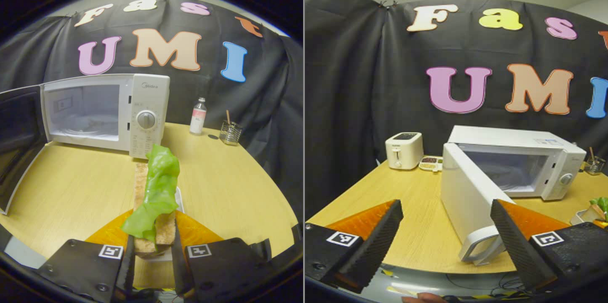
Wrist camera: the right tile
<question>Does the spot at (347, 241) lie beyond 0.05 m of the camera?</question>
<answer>Yes.</answer>
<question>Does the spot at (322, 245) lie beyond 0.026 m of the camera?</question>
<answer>Yes.</answer>
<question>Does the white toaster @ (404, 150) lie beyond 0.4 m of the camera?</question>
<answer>Yes.</answer>
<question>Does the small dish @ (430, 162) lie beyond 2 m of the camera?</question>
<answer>No.</answer>
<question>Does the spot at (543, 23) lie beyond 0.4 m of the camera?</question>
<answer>Yes.</answer>
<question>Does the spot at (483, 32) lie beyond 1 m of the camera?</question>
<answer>No.</answer>
